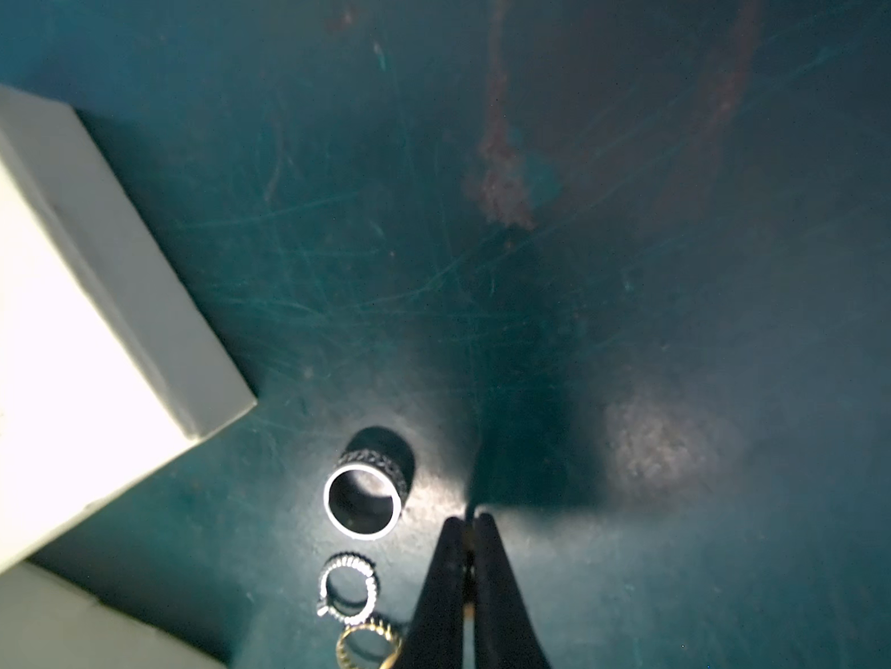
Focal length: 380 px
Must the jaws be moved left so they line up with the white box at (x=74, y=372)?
yes

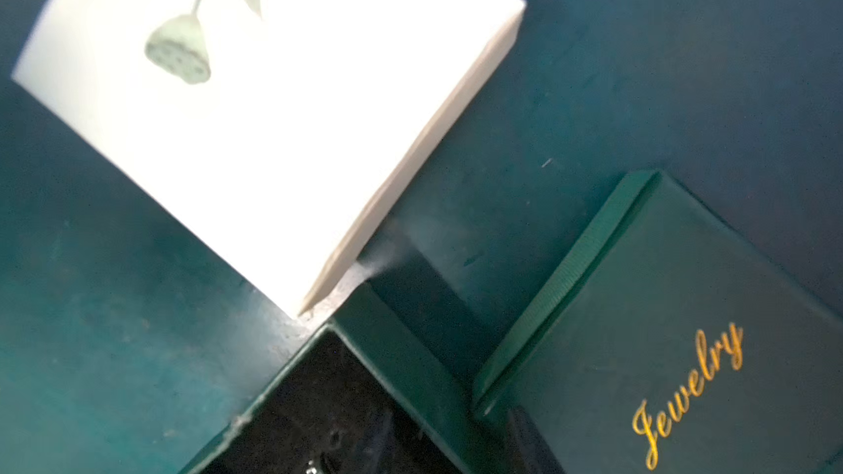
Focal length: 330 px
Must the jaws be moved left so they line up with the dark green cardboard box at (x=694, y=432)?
no

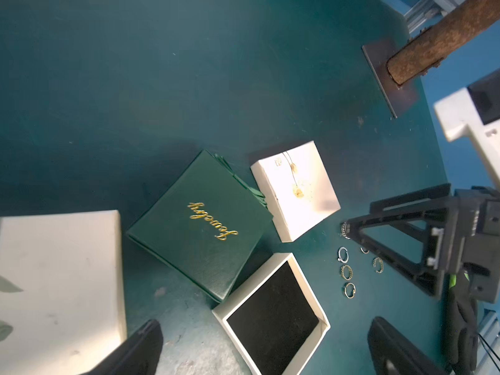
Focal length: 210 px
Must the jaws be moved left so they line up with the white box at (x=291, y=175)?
no

